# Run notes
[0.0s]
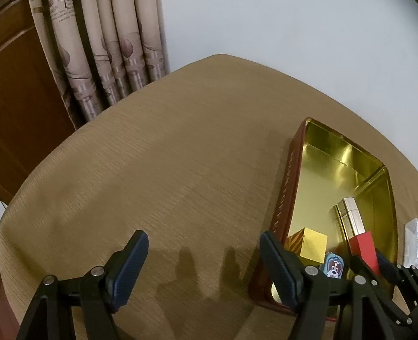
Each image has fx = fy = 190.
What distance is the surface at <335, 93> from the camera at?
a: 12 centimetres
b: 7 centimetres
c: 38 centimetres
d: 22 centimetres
c
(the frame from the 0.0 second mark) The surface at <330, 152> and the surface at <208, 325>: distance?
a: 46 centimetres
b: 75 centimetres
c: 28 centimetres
c
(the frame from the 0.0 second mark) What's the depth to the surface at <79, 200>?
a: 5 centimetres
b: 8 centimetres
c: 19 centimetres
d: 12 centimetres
c
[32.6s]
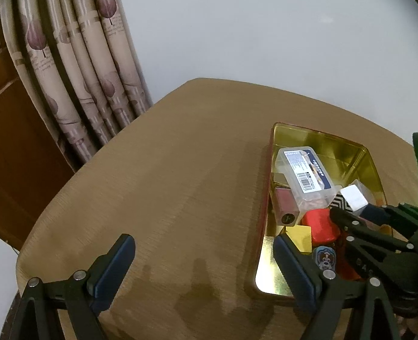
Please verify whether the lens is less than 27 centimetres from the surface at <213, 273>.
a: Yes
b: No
a
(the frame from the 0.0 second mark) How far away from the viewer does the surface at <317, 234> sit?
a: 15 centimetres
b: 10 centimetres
a
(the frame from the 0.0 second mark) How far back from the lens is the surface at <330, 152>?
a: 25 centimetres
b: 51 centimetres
a
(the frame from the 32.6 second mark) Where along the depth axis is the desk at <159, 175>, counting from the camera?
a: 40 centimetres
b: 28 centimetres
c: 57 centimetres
b
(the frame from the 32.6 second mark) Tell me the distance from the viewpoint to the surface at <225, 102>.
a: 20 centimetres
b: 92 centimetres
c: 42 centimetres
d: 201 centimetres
c
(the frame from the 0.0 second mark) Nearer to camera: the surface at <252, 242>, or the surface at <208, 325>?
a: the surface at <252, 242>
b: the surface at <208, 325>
b
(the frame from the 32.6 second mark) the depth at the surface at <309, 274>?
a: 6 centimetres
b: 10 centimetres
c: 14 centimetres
a
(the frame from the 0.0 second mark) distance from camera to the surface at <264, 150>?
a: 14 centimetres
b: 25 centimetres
b
